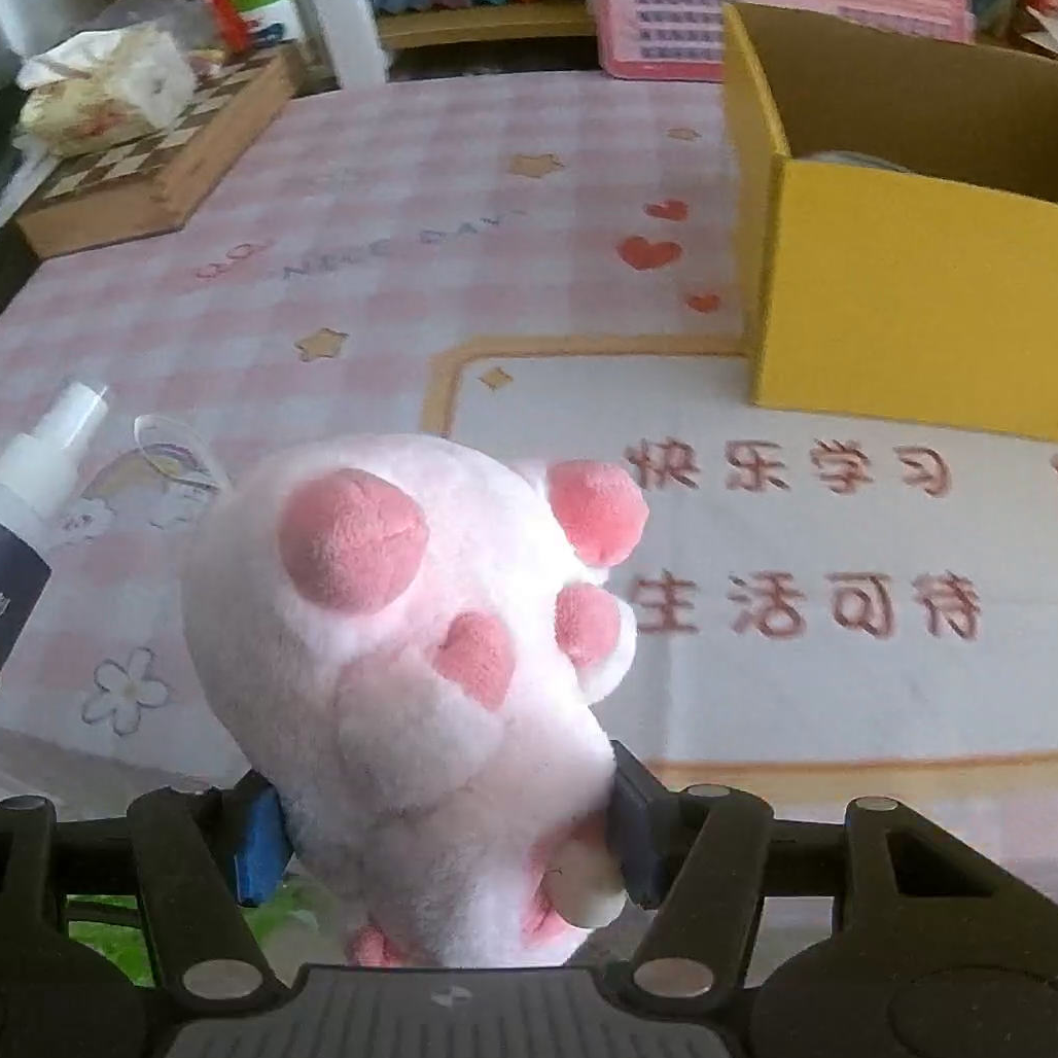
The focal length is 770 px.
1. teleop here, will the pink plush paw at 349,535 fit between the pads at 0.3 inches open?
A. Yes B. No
B. No
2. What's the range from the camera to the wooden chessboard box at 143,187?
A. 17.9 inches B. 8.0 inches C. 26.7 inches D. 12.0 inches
A. 17.9 inches
